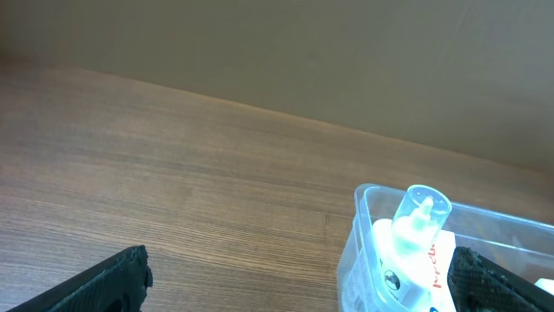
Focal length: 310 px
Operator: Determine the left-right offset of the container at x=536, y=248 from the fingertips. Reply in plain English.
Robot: Something like 233 mm right.
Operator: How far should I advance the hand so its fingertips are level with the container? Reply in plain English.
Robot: 162 mm from the fingertips.
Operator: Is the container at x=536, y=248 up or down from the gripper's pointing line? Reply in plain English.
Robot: Go down.
